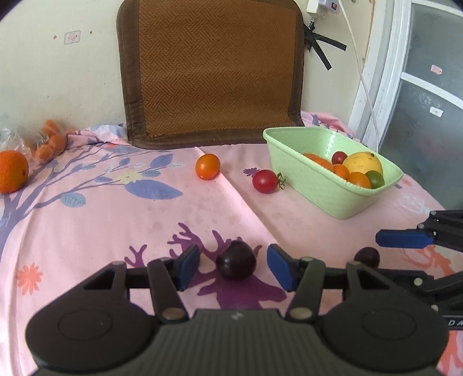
Q1. For an observer way out past the dark plum near (x=236, y=260) and the small orange fruit near (x=207, y=166), facing the camera, which would be the background object, the dark plum near (x=236, y=260) or the small orange fruit near (x=207, y=166)?
A1. the dark plum

Q2. If someone denied that the dark plum near (x=236, y=260) is farther from the camera than the red tomato near (x=265, y=181), would they be wrong or right?
A2. right

Q3. If a gradient fades the image to black at its bottom edge, which of the dark plum near (x=236, y=260) or the small orange fruit near (x=207, y=166) would be dimmed more?
A3. the dark plum

